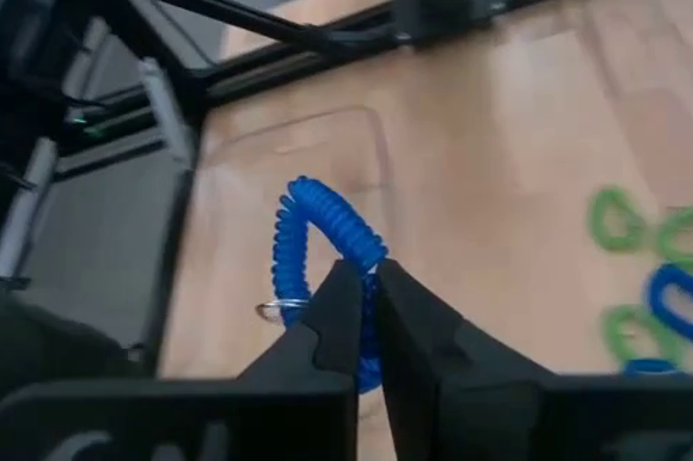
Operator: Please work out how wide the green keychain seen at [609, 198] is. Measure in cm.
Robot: 3.9 centimeters or so.
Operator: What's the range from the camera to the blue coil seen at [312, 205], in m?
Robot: Estimated at 0.123 meters.
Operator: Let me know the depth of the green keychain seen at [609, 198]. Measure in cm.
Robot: It's roughly 37.1 centimeters from the lens.
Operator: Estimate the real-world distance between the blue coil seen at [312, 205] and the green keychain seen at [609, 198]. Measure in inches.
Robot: Around 13.5 inches.
